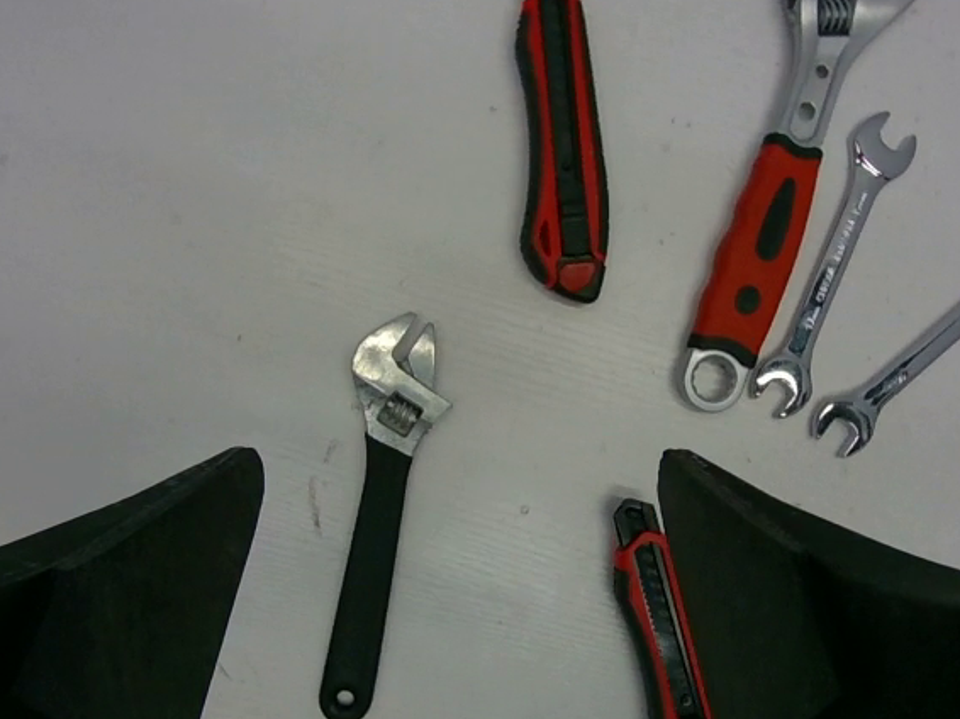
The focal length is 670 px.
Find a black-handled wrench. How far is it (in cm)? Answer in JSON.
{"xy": [390, 363], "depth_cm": 29.5}
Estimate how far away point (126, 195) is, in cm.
29.8
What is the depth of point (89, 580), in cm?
8.6
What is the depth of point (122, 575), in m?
0.094
